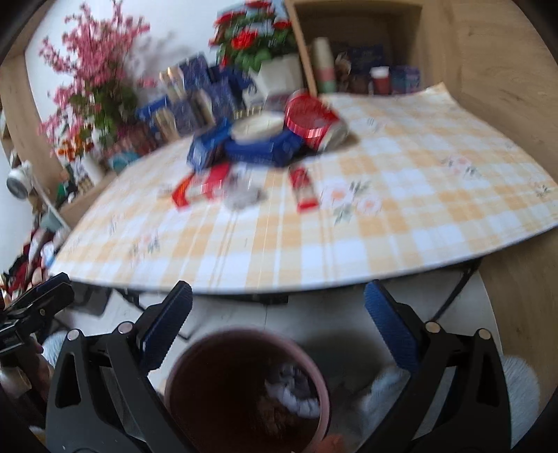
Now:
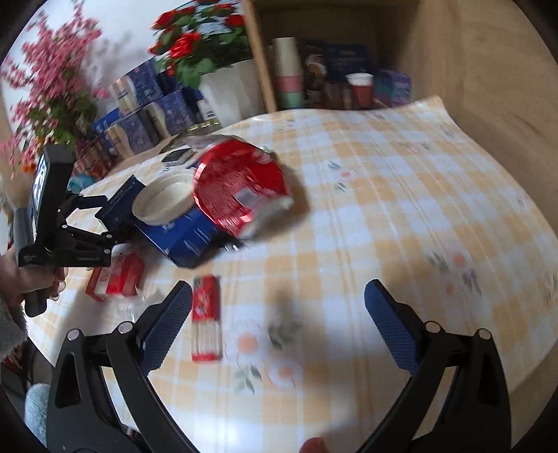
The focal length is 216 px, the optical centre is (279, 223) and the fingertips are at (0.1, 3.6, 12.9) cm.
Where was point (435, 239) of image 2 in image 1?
[444, 152]
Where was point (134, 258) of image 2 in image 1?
[226, 169]
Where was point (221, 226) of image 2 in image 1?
[307, 138]
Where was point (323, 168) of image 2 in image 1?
[362, 122]
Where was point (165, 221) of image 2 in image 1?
[260, 140]
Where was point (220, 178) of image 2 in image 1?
[303, 113]
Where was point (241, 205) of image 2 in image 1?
[320, 127]
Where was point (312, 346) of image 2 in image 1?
[382, 191]
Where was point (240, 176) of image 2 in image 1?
[315, 114]
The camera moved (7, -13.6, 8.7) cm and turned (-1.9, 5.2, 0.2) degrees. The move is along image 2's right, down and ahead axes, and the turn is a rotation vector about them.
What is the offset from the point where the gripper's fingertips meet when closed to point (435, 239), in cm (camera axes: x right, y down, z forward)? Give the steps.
In image 1: (444, 152)
Lens distortion: too large to triangulate
Estimated depth ≈ 18.0 cm
Right of the camera ≈ 16.2 cm
Down from the camera ≈ 1.6 cm
From the fingertips = (right, down, depth) − fingertips = (16.2, 1.6, 18.0) − (0.1, 3.6, 12.9) = (16.1, -2.0, 5.1) cm
Between the fingers? no
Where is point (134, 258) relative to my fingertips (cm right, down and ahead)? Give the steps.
In image 1: (226, 169)
Lens distortion: too large to triangulate
Estimated depth ≈ 21.5 cm
Right of the camera ≈ -17.5 cm
Down from the camera ≈ 4.3 cm
From the fingertips = (right, down, depth) − fingertips = (-17.5, 4.3, 21.5) − (0.1, 3.6, 12.9) = (-17.6, 0.7, 8.6) cm
Between the fingers? no
